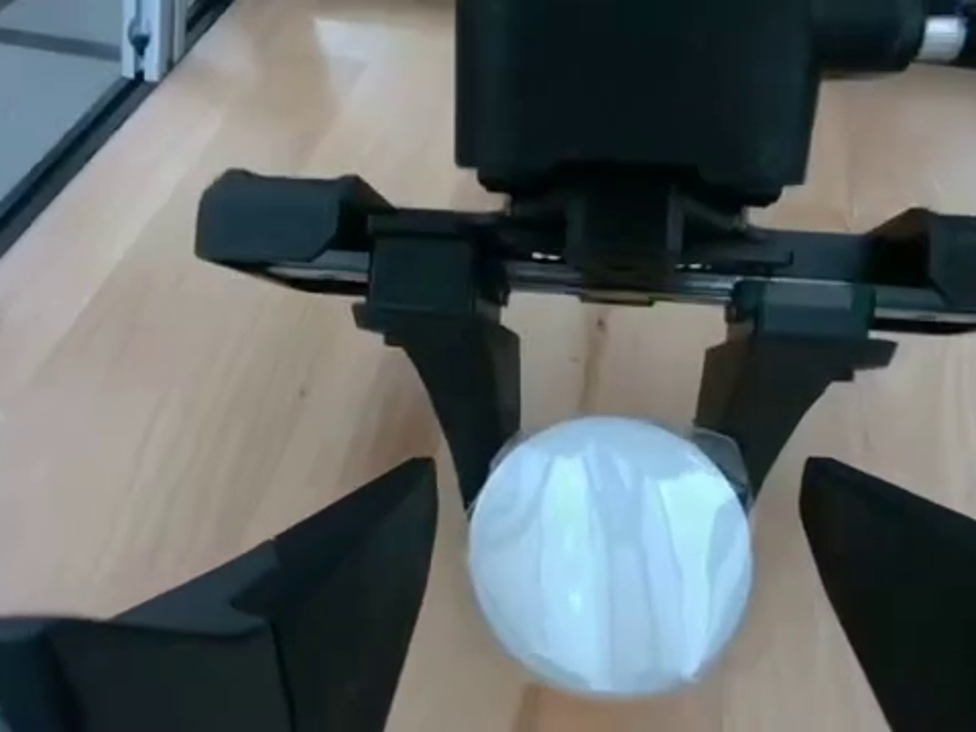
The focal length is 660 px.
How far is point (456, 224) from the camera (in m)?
0.136
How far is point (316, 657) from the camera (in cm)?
6.5
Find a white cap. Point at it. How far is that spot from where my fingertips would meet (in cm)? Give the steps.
Where the fingertips would meet: at (617, 483), depth: about 10.9 cm
White cap: at (613, 562), depth: about 9.4 cm
Forward = object depth - fingertip depth = 9.4 - 10.9 = -1.5 cm
Right of the fingertips: about -0.2 cm
Down from the fingertips: about 0.9 cm
Straight-line distance = sqrt(forward^2 + right^2 + down^2) = sqrt((-1.5)^2 + (-0.2)^2 + 0.9^2) = 1.8 cm
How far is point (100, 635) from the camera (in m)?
0.039
